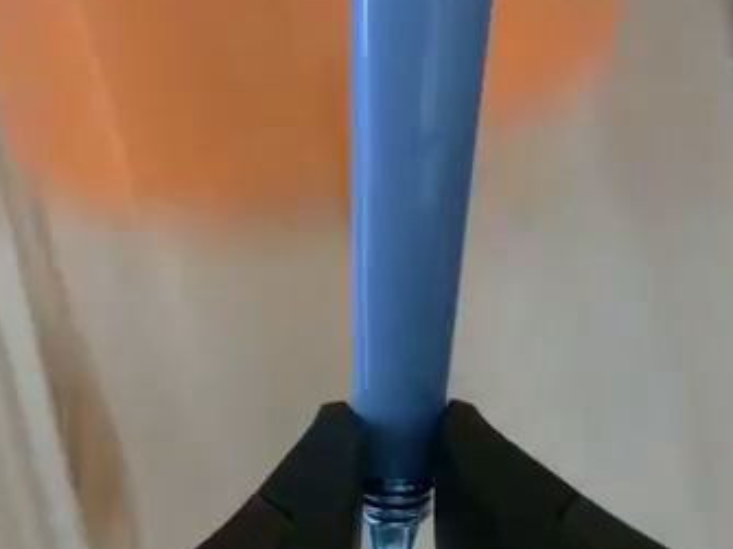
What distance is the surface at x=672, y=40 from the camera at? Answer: I'd estimate 8.8 in.
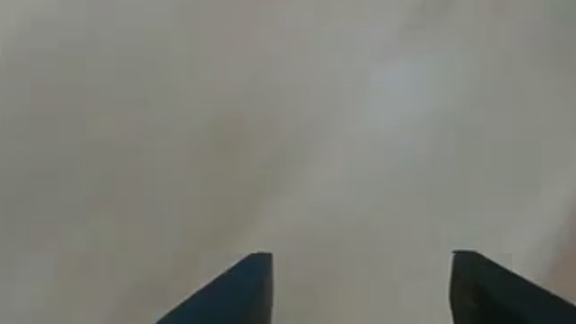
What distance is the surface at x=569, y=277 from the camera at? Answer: I'd estimate 6.3 in.
